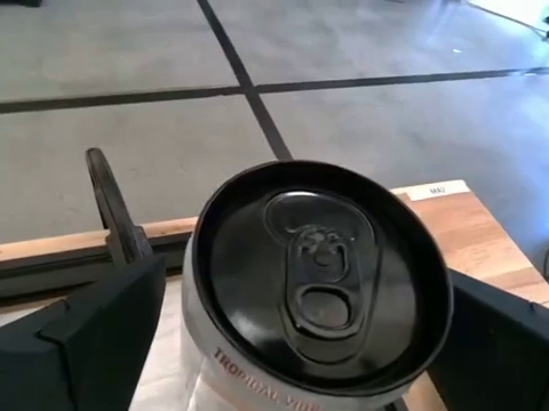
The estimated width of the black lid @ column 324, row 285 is 5 centimetres.
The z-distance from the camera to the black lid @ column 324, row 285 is 8 centimetres.
